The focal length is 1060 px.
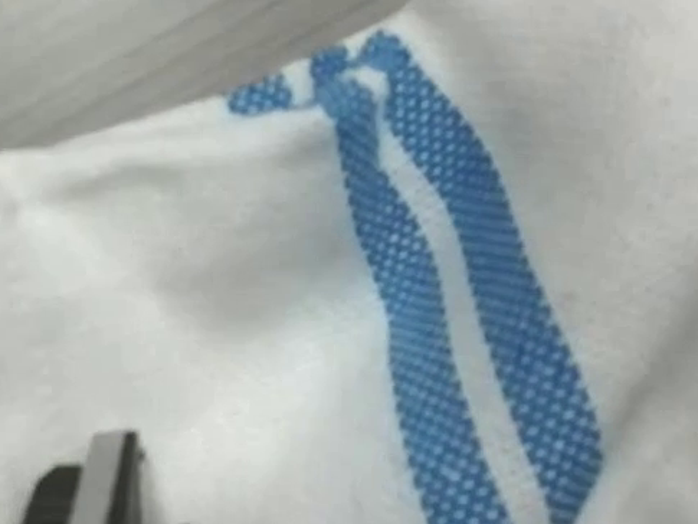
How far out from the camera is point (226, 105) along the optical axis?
174 mm

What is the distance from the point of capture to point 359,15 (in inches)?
7.28

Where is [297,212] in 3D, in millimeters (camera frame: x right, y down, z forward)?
(-9, -8, 173)

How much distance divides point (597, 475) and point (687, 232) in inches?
1.55

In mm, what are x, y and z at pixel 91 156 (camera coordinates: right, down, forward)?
(-41, -17, 168)

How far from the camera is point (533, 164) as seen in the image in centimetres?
17.1

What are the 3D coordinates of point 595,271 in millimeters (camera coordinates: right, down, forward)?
(37, 2, 168)

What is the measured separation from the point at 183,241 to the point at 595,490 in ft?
0.25

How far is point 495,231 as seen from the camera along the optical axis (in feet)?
0.56

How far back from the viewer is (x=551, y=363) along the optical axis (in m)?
0.17

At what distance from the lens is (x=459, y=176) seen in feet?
0.57

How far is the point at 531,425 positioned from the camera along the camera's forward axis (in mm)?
166

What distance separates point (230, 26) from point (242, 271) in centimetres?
4.3

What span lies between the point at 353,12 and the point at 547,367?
0.07 meters

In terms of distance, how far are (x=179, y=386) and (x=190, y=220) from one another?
1.06 inches

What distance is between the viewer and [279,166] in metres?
0.17

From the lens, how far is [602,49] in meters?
0.17

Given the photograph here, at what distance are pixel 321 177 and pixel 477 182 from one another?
0.03 m
